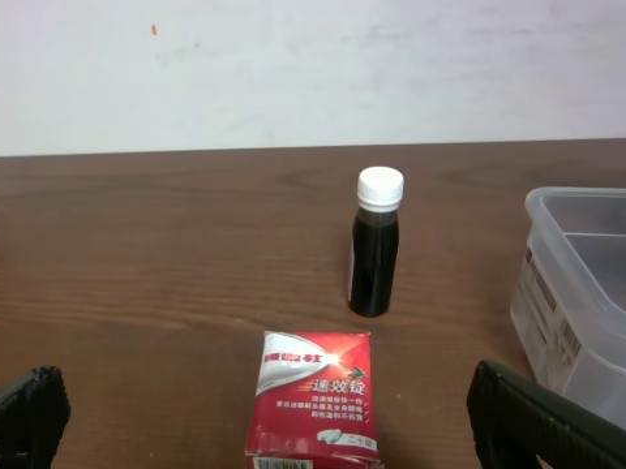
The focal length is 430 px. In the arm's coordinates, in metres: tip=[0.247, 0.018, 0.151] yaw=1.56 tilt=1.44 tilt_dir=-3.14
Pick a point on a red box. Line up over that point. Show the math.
Red box: at (313, 399)
Where the gripper would land: below the image
Error right in the image ~ 0.022 m
Error up in the image ~ 0.067 m
Image right, in the arm's axes = (cos(yaw), sin(yaw)) = (cos(1.56), sin(1.56)) = (0.011, 1.000)
Image up, in the arm's axes = (-sin(yaw), cos(yaw)) = (-1.000, 0.011)
Move = error right * image right + error up * image up = 0.022 * (0.011, 1.000) + 0.067 * (-1.000, 0.011) = (-0.067, 0.023) m
New position = tip + move = (0.247, 0.018) + (-0.067, 0.023) = (0.180, 0.041) m
Length of the move = sqrt((-0.067)**2 + 0.023**2) = 0.071 m
Already lined up (within 0.02 m)? 0.071 >= 0.02, so no
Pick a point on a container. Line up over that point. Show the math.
Container: at (607, 306)
Where the gripper would land: below the image
Error right in the image ~ 0.167 m
Error up in the image ~ 0.091 m
Image right, in the arm's axes = (cos(yaw), sin(yaw)) = (cos(1.56), sin(1.56)) = (0.011, 1.000)
Image up, in the arm's axes = (-sin(yaw), cos(yaw)) = (-1.000, 0.011)
Move = error right * image right + error up * image up = 0.167 * (0.011, 1.000) + 0.091 * (-1.000, 0.011) = (-0.089, 0.168) m
New position = tip + move = (0.247, 0.018) + (-0.089, 0.168) = (0.158, 0.186) m
Length of the move = sqrt((-0.089)**2 + 0.168**2) = 0.190 m
Already lined up (within 0.02 m)? 0.190 >= 0.02, so no
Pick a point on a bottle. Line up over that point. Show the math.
Bottle: at (377, 244)
Where the gripper would land: below the image
Error right in the image ~ 0.078 m
Error up in the image ~ 0.182 m
Image right, in the arm's axes = (cos(yaw), sin(yaw)) = (cos(1.56), sin(1.56)) = (0.011, 1.000)
Image up, in the arm's axes = (-sin(yaw), cos(yaw)) = (-1.000, 0.011)
Move = error right * image right + error up * image up = 0.078 * (0.011, 1.000) + 0.182 * (-1.000, 0.011) = (-0.181, 0.080) m
New position = tip + move = (0.247, 0.018) + (-0.181, 0.080) = (0.066, 0.098) m
Length of the move = sqrt((-0.181)**2 + 0.080**2) = 0.198 m
Already lined up (within 0.02 m)? 0.198 >= 0.02, so no
